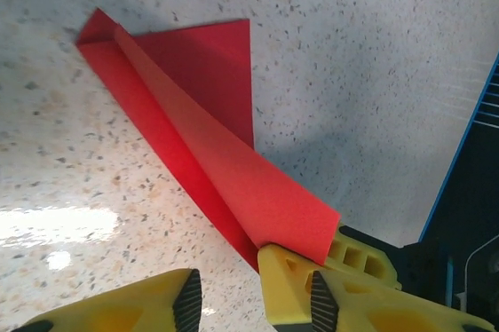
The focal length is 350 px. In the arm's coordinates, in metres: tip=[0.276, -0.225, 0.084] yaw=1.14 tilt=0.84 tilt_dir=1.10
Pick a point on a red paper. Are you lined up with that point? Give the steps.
Red paper: pixel (193, 124)
Going straight down, the gripper lands at: (118, 185)
Gap right in the image ≈ 0.025 m
Gap up in the image ≈ 0.024 m
Image right, in the arm's axes = (cos(yaw), sin(yaw)) = (cos(1.14), sin(1.14)) = (0.418, 0.909)
Image up, in the arm's axes = (-sin(yaw), cos(yaw)) = (-0.909, 0.418)
Move = gap right * image right + gap up * image up = 0.025 * (0.418, 0.909) + 0.024 * (-0.909, 0.418) = (-0.011, 0.033) m
Goal = tip + move = (0.276, -0.225) + (-0.011, 0.033) = (0.265, -0.192) m
Length of the move = sqrt((-0.011)^2 + 0.033^2) = 0.035 m
Lined up (within 0.02 m)? 0.035 >= 0.02, so no
